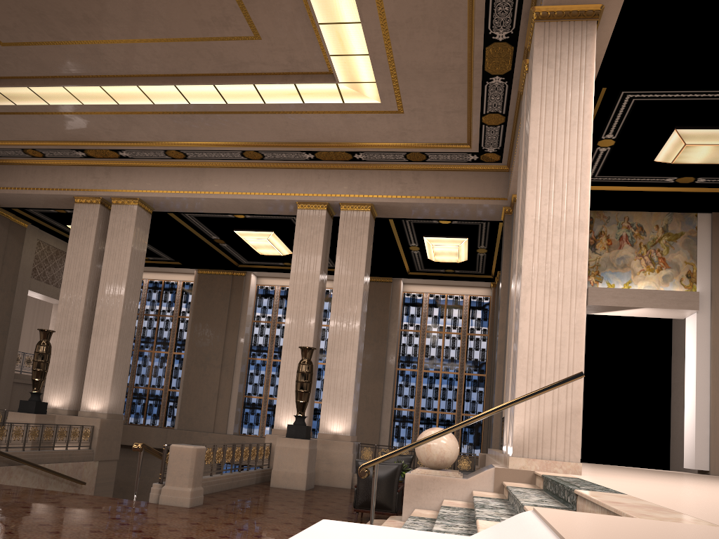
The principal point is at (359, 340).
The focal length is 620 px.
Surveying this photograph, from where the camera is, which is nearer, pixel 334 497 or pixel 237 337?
pixel 334 497

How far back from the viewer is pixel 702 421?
1231 cm

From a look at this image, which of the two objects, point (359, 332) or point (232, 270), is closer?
point (359, 332)

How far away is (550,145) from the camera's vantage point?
23.2 feet

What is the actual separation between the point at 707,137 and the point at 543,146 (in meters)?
4.66

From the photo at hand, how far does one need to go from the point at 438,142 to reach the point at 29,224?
41.1ft

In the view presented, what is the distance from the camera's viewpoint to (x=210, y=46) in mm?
10528

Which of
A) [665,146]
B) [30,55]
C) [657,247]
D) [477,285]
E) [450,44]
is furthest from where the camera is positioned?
[477,285]

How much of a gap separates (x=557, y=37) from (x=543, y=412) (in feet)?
14.4

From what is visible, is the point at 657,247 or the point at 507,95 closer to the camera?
the point at 507,95

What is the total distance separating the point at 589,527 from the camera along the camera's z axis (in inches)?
84.1

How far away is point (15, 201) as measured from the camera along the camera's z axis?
1621 cm

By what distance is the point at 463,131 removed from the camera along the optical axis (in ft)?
40.6

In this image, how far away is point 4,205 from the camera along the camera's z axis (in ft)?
54.7

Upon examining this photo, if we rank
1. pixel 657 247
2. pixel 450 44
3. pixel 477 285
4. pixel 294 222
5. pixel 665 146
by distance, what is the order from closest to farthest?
pixel 450 44, pixel 665 146, pixel 657 247, pixel 294 222, pixel 477 285

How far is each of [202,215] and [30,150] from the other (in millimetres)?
4280

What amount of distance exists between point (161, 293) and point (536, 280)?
18.5 m

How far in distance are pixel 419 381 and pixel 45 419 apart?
37.6 ft

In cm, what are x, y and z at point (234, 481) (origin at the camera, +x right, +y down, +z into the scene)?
(-224, 252, 1110)

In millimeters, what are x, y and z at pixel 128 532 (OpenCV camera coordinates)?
(-2342, 1943, 6261)

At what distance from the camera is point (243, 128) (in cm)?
1309

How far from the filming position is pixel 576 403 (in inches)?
259

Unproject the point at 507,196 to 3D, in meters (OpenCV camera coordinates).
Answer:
(3.22, -3.13, 13.48)
